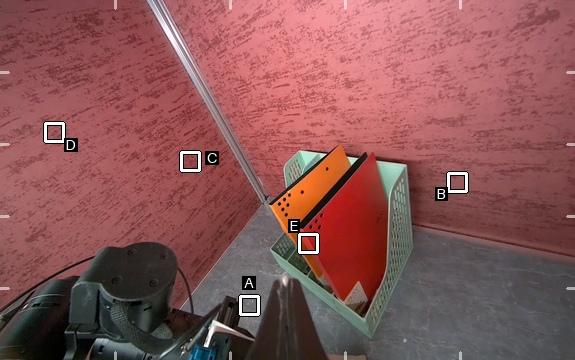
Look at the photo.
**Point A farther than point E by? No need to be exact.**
256 mm.

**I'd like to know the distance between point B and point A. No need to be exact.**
657 mm.

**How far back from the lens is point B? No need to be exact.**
485 mm.

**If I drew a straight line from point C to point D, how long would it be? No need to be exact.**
354 mm.

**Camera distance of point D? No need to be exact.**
514 mm.

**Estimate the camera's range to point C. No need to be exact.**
780 mm.

